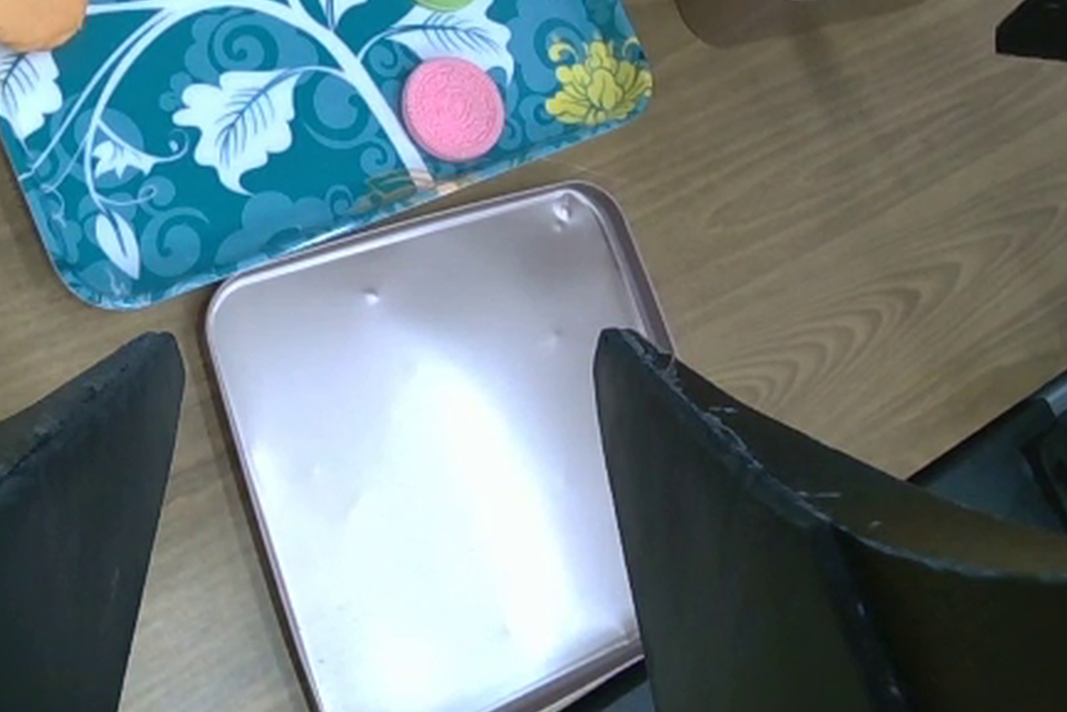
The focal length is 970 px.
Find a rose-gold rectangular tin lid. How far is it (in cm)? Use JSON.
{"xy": [401, 367], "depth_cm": 37.1}
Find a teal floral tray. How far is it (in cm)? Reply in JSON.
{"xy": [216, 127], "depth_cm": 36.3}
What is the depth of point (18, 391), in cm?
32.0
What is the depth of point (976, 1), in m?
0.549
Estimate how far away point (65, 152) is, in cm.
34.1
